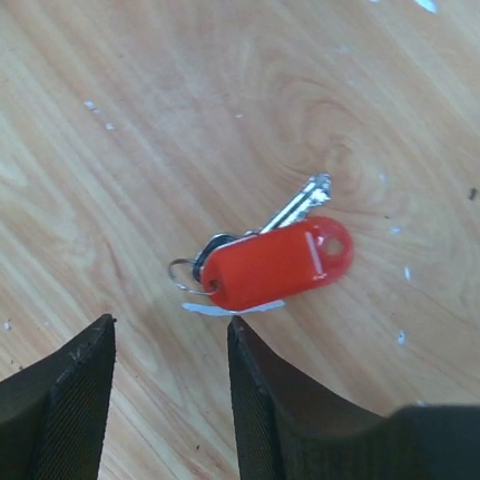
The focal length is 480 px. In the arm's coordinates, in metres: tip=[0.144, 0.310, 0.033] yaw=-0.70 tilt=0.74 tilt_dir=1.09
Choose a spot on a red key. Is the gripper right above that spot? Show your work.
Red key: at (271, 266)
Going straight down, the gripper lands at: (181, 313)
Offset right in the image ≈ 0.030 m
Offset up in the image ≈ 0.019 m
Image right, in the arm's axes = (cos(yaw), sin(yaw)) = (cos(-0.70), sin(-0.70)) = (0.765, -0.644)
Image up, in the arm's axes = (-sin(yaw), cos(yaw)) = (0.644, 0.765)
Move = offset right × image right + offset up × image up = 0.030 × (0.765, -0.644) + 0.019 × (0.644, 0.765) = (0.035, -0.005) m
Target = tip + move = (0.144, 0.310) + (0.035, -0.005) = (0.179, 0.305) m
Distance to move = √(0.035² + (-0.005)²) = 0.035 m
Lined up (within 0.02 m)? 0.035 ≥ 0.02, so no
